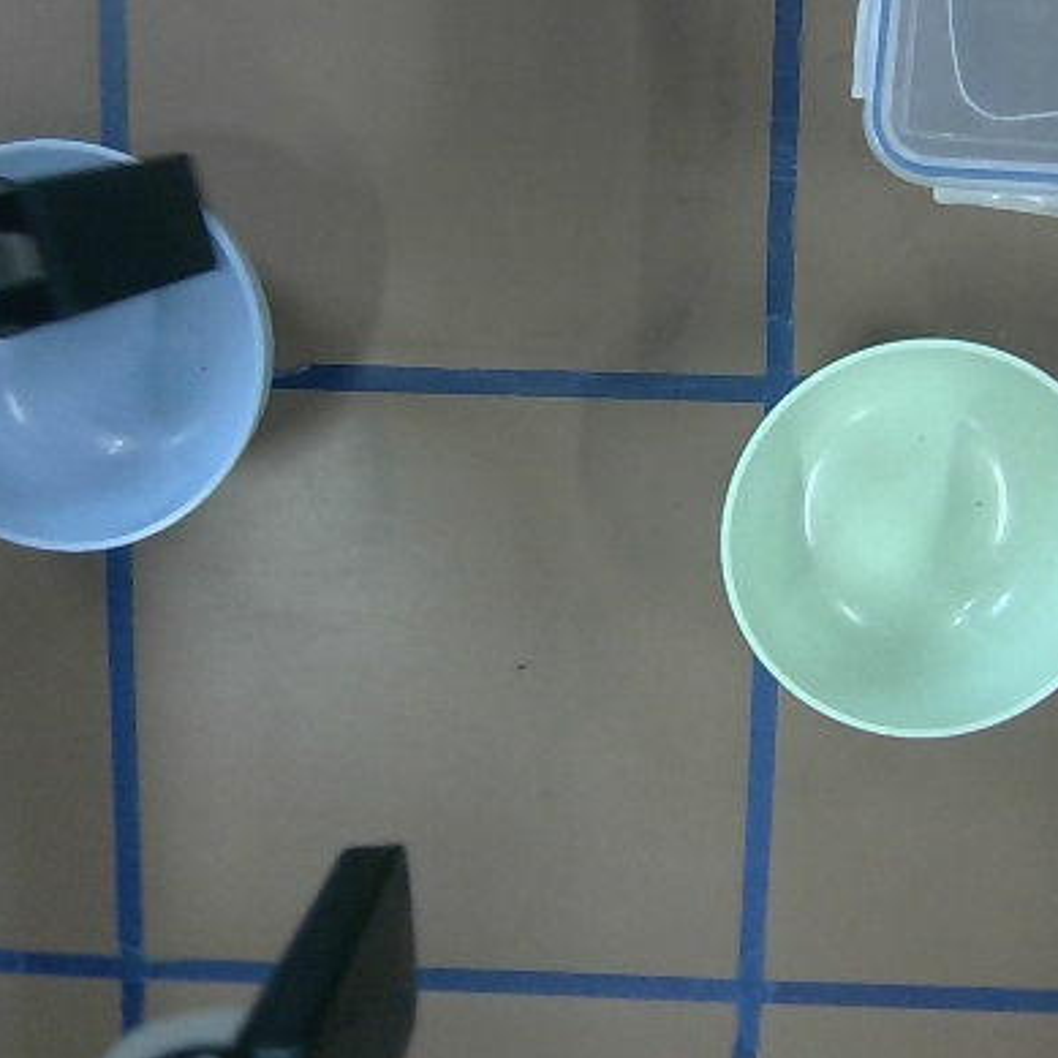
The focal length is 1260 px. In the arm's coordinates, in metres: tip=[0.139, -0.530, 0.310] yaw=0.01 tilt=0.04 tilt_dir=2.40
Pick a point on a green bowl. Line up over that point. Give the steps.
Green bowl: at (926, 507)
Where the gripper would land: (753, 527)
Gap right in the image ≈ 0.064 m
Gap up in the image ≈ 0.000 m
Image right, in the arm's axes = (cos(yaw), sin(yaw)) = (cos(0.01), sin(0.01)) = (1.000, 0.010)
Image up, in the arm's axes = (-sin(yaw), cos(yaw)) = (-0.010, 1.000)
Move = gap right · image right + gap up · image up = 0.064 · (1.000, 0.010) + 0.000 · (-0.010, 1.000) = (0.064, 0.001) m
Target = tip + move = (0.139, -0.530) + (0.064, 0.001) = (0.203, -0.529) m
Length of the move = √(0.064² + 0.001²) = 0.064 m
Lined up already (within 0.02 m)? 0.064 ≥ 0.02, so no
